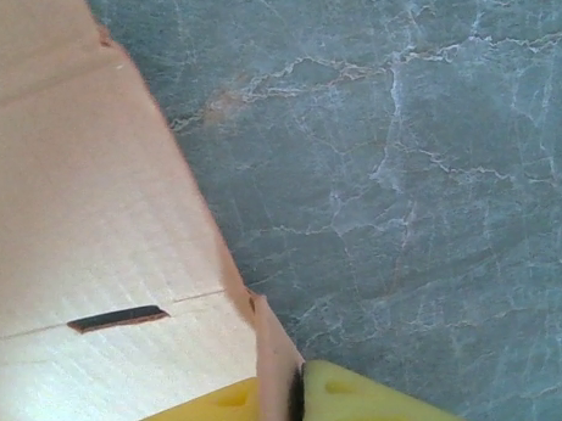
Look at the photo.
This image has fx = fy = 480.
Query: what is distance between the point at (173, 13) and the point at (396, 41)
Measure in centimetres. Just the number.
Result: 7.5
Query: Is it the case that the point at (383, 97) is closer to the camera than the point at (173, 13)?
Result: No.
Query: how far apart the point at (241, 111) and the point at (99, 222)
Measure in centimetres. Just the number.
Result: 5.8
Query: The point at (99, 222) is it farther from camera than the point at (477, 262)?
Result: No.
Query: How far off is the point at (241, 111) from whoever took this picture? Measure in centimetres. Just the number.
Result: 15.5
